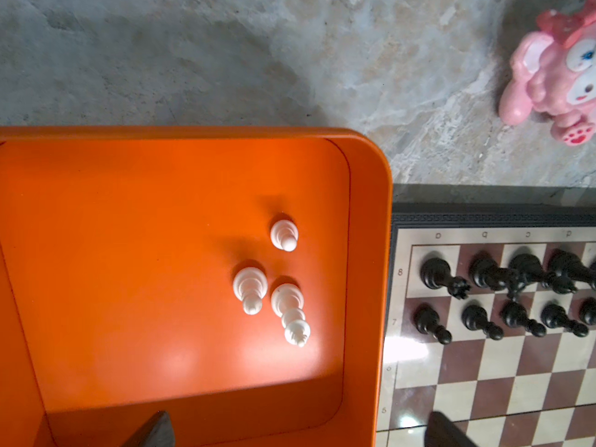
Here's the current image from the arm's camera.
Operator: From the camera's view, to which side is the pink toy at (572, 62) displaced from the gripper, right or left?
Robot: right
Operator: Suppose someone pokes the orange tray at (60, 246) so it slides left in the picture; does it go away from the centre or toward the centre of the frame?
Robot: away from the centre
